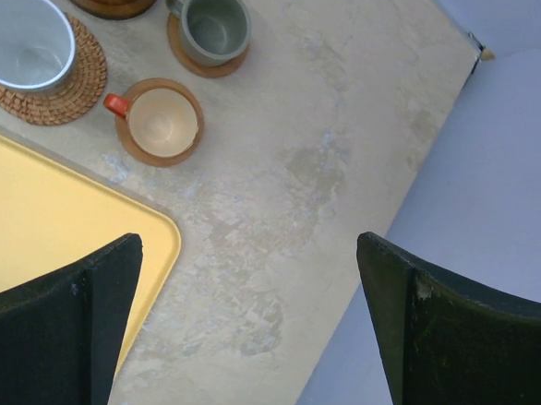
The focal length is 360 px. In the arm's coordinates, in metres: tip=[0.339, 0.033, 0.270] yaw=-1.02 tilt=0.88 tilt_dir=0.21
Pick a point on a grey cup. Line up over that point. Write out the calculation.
Grey cup: at (215, 25)
Going straight down, the gripper lands at: (160, 197)
Offset right in the picture ≈ 0.057 m
Offset up in the picture ≈ 0.179 m
Picture right, in the arm's axes = (cos(yaw), sin(yaw)) = (cos(-1.02), sin(-1.02)) = (0.523, -0.852)
Picture up, in the arm's axes = (-sin(yaw), cos(yaw)) = (0.852, 0.523)
Move = offset right × picture right + offset up × picture up = 0.057 × (0.523, -0.852) + 0.179 × (0.852, 0.523) = (0.182, 0.045) m
Target = tip + move = (0.339, 0.033) + (0.182, 0.045) = (0.521, 0.078) m
Length of the move = √(0.182² + 0.045²) = 0.187 m
Lined up to begin with (within 0.02 m)? 0.187 ≥ 0.02, so no
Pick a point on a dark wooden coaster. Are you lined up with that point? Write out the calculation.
Dark wooden coaster: at (114, 1)
Going straight down, the gripper lands at: (160, 197)
Offset right in the picture ≈ -0.041 m
Offset up in the picture ≈ 0.191 m
Picture right, in the arm's axes = (cos(yaw), sin(yaw)) = (cos(-1.02), sin(-1.02)) = (0.523, -0.852)
Picture up, in the arm's axes = (-sin(yaw), cos(yaw)) = (0.852, 0.523)
Move = offset right × picture right + offset up × picture up = -0.041 × (0.523, -0.852) + 0.191 × (0.852, 0.523) = (0.141, 0.135) m
Target = tip + move = (0.339, 0.033) + (0.141, 0.135) = (0.480, 0.168) m
Length of the move = √(0.141² + 0.135²) = 0.195 m
Lined up (within 0.02 m)? 0.195 ≥ 0.02, so no
